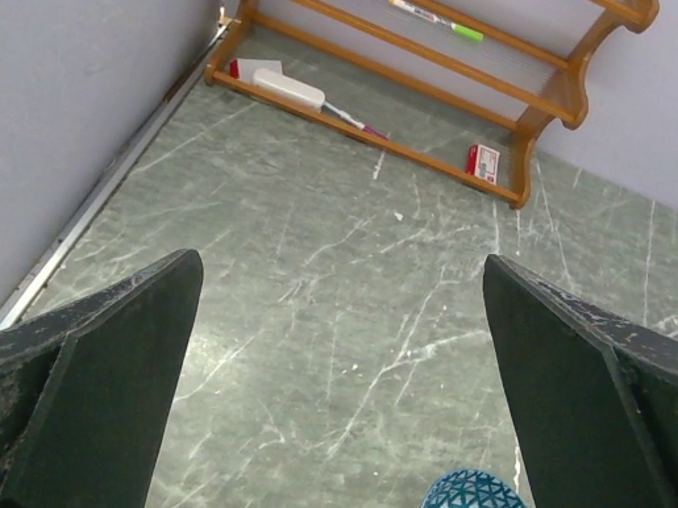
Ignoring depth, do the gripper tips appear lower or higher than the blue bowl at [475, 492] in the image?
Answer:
higher
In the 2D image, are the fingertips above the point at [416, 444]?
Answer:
yes
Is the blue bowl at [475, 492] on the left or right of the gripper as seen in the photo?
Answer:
right
